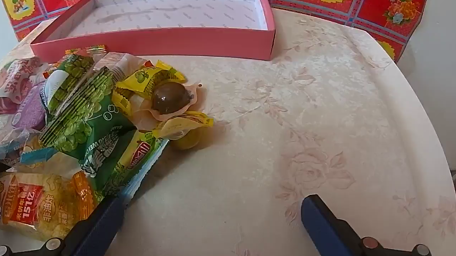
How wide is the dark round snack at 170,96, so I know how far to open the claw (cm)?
My estimate is 2.6 centimeters.
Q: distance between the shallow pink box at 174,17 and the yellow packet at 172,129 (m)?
That's roughly 0.201 meters.
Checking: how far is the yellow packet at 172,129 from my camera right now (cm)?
11.2 centimeters or so.
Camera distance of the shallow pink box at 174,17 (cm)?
It's about 24.7 centimeters away.
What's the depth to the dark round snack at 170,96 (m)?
The depth is 0.143 meters.
